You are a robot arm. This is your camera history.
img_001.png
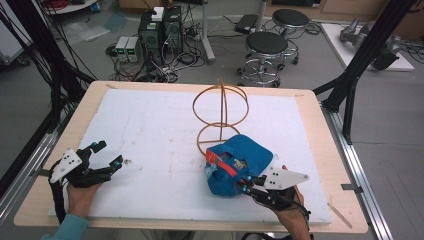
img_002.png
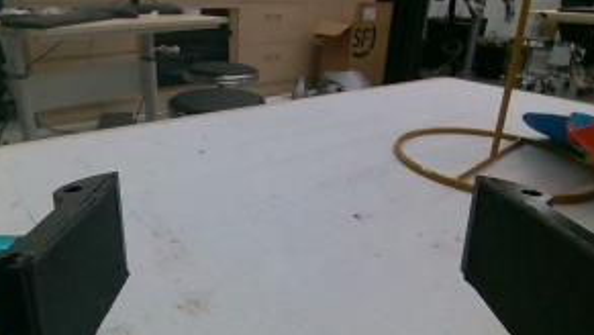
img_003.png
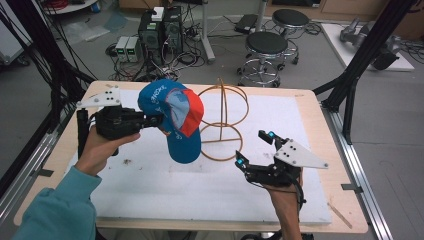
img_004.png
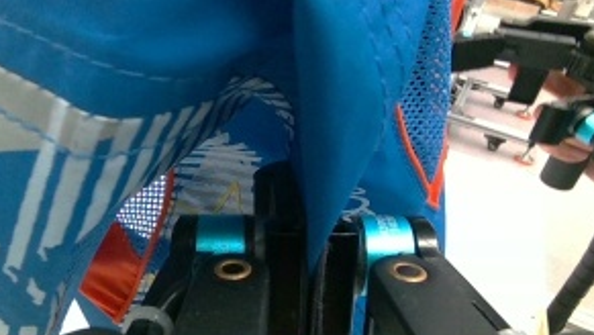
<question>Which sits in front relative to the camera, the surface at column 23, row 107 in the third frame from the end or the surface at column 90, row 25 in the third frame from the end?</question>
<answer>surface at column 90, row 25 in the third frame from the end</answer>
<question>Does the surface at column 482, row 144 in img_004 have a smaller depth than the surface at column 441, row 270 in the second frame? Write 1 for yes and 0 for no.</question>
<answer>0</answer>
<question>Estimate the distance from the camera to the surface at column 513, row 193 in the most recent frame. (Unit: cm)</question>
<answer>177.2</answer>
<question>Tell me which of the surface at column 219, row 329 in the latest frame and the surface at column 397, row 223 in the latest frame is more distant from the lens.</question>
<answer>surface at column 397, row 223 in the latest frame</answer>
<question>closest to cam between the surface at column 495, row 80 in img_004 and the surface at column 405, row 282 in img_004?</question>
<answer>surface at column 405, row 282 in img_004</answer>
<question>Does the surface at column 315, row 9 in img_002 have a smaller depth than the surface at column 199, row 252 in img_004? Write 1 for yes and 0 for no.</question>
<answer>0</answer>
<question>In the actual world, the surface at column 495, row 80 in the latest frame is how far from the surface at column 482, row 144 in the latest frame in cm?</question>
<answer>83.4</answer>
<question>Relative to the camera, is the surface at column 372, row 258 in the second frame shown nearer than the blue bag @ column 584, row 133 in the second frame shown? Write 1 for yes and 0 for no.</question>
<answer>1</answer>
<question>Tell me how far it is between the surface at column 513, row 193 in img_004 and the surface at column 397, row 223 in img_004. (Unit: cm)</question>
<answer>186.5</answer>
